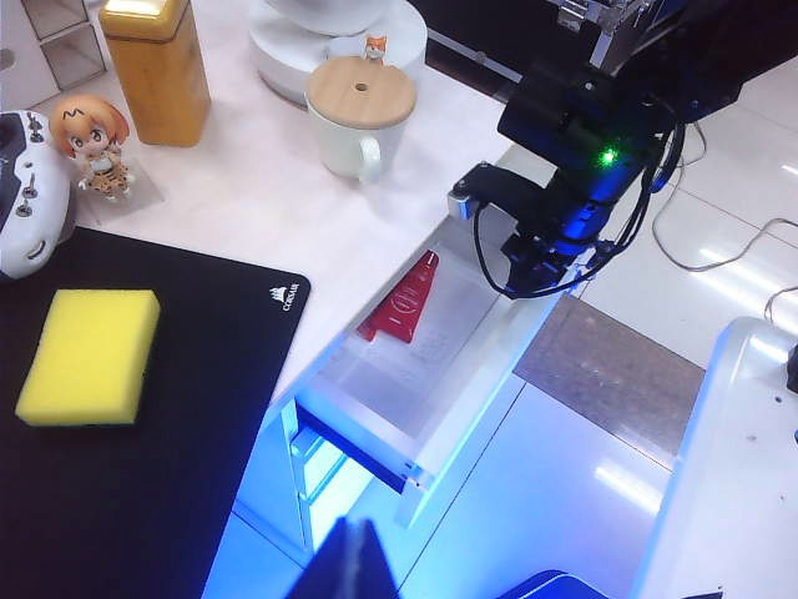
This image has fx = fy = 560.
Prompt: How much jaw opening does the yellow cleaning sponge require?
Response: 7.3 cm

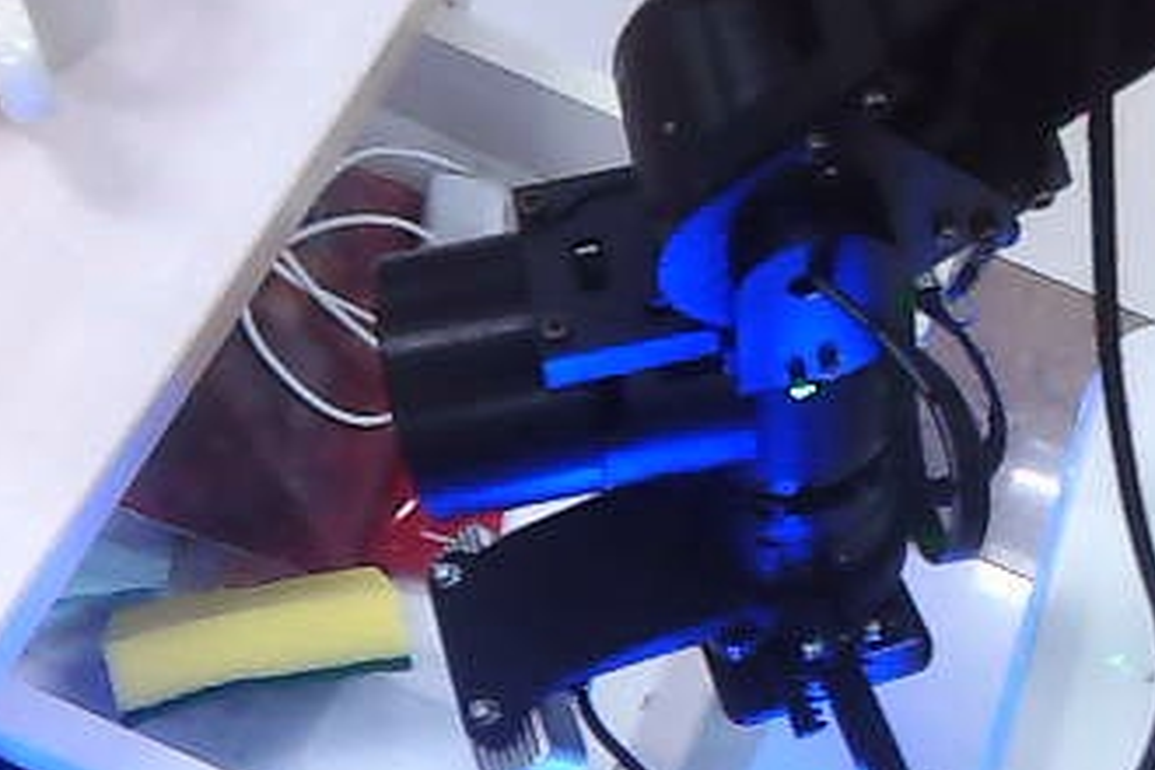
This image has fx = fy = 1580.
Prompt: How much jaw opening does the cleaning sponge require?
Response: 3.6 cm

